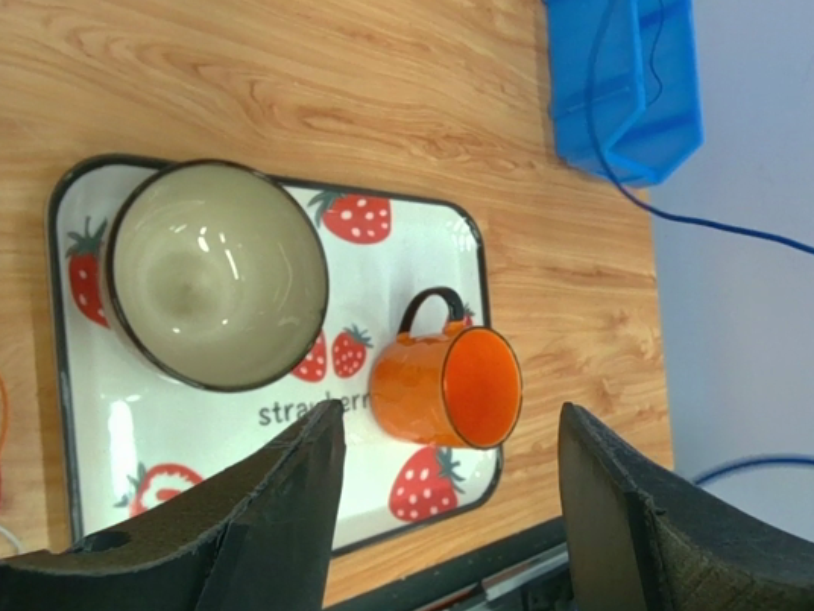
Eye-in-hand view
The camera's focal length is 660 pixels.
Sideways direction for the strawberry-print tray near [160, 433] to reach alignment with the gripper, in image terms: right.
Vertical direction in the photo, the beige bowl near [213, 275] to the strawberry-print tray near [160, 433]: down.
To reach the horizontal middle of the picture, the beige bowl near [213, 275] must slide right.
